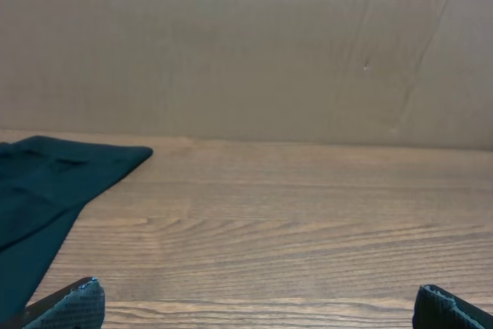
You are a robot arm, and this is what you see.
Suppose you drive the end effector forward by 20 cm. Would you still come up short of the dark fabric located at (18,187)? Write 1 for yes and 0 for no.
1
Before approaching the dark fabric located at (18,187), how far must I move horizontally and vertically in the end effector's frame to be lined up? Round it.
Left by 30 cm, then down by 11 cm.
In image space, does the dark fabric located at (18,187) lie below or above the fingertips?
Above.
